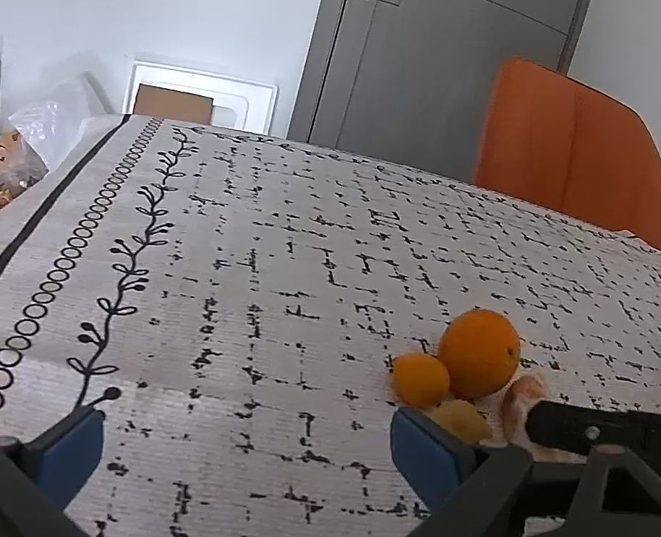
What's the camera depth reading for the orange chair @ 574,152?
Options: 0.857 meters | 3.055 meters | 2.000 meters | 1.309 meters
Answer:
0.857 meters
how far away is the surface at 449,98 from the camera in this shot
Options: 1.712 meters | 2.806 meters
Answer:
1.712 meters
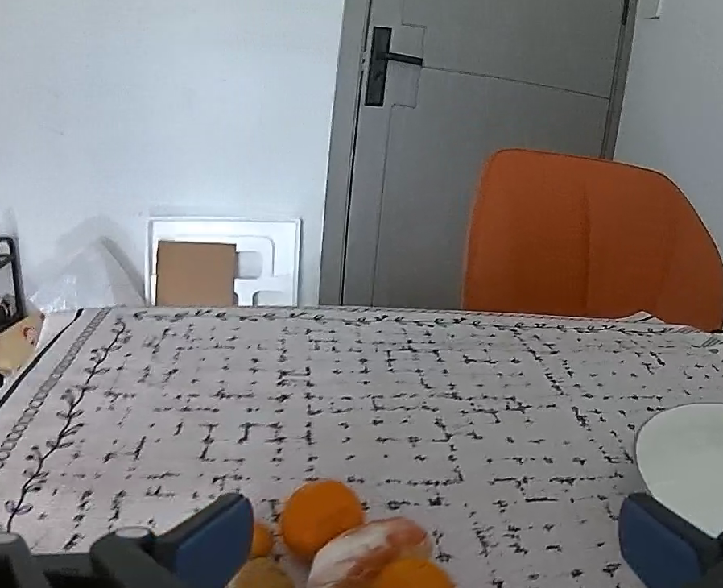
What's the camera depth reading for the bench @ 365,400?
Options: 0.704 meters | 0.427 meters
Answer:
0.427 meters
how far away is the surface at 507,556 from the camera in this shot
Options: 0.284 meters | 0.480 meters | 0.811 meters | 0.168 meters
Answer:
0.284 meters
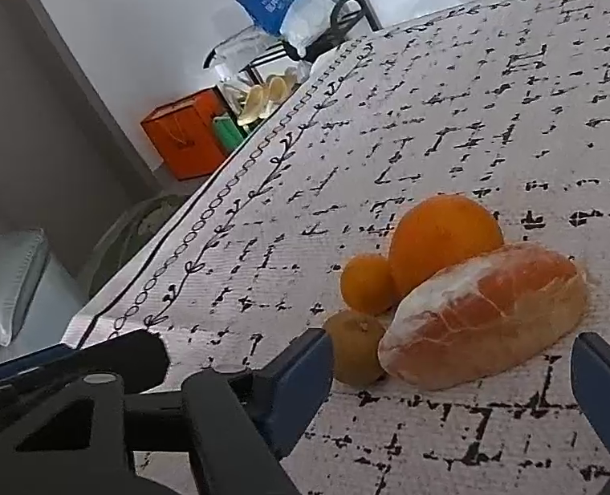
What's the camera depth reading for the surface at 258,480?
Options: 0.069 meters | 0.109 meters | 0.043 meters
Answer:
0.069 meters
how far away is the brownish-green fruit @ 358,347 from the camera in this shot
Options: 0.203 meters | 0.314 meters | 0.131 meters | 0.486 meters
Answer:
0.203 meters
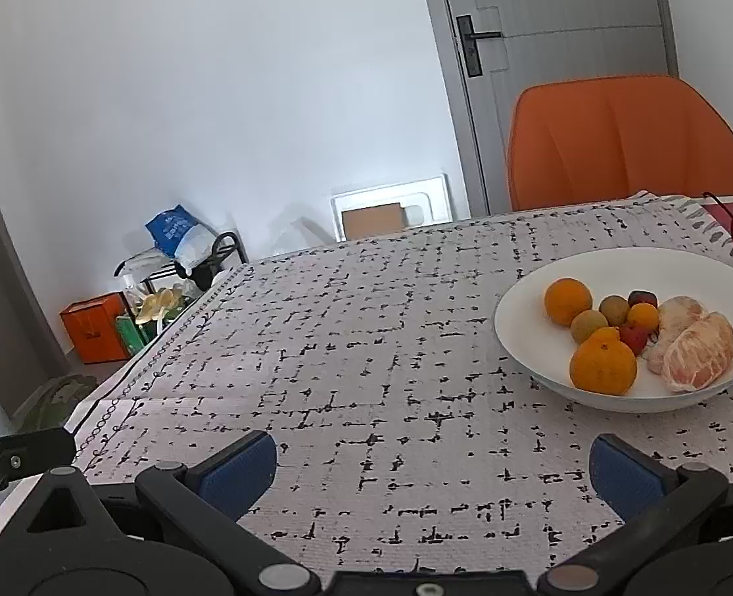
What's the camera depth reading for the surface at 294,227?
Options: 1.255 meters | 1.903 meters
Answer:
1.903 meters
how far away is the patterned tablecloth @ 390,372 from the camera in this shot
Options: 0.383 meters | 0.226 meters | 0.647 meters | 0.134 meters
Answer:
0.383 meters
